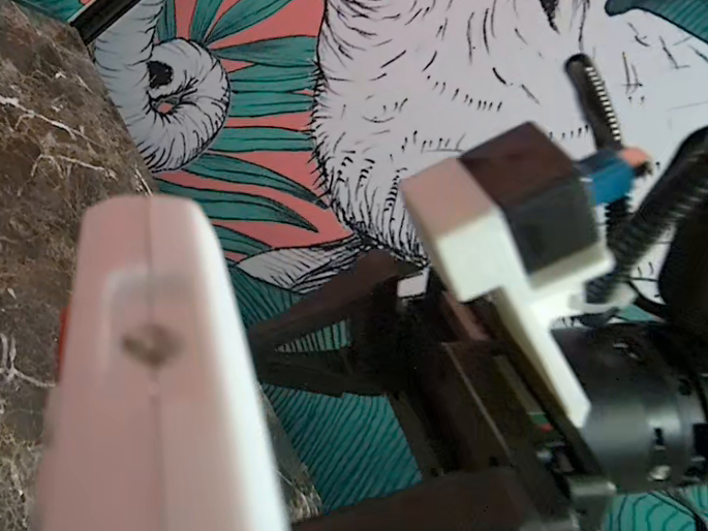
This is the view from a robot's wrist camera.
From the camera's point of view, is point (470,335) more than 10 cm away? yes
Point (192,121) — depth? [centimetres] Somewhere near 88.8 cm.
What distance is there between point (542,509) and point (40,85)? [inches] That's roughly 23.7 in.
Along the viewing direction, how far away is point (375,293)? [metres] That's 0.308 m.
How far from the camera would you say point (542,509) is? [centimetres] Point (542,509) sits about 24.2 cm away.
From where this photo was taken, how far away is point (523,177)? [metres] It's 0.224 m away.
